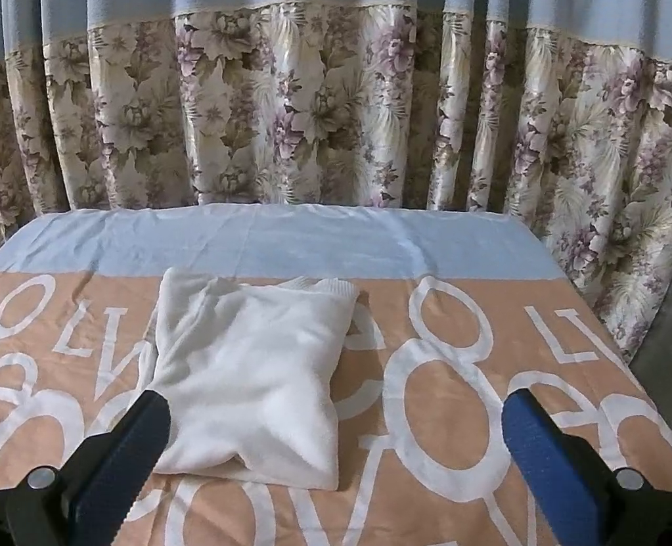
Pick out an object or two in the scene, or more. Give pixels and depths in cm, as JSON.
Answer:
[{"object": "garment", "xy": [259, 373], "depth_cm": 34.4}]

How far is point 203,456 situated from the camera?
0.278 m

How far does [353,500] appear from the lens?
28.7cm

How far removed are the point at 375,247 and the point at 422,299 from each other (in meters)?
0.148

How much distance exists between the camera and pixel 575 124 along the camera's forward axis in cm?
79.9

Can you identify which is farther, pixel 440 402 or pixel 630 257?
pixel 630 257

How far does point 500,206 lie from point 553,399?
0.659 meters

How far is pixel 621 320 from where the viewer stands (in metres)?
0.894

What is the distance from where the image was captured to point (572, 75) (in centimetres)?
75.1

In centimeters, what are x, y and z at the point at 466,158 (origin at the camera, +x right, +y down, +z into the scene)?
(29.9, -26.5, 87.6)

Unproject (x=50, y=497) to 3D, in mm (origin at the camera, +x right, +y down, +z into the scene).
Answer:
(-56, 44, 55)

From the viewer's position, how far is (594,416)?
346mm

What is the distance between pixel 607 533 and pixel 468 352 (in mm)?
402

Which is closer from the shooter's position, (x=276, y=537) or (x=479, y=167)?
(x=276, y=537)

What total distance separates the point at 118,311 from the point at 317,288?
271 mm

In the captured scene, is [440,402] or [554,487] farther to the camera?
[440,402]

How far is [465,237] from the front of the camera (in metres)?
0.675

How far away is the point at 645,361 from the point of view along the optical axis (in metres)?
0.889
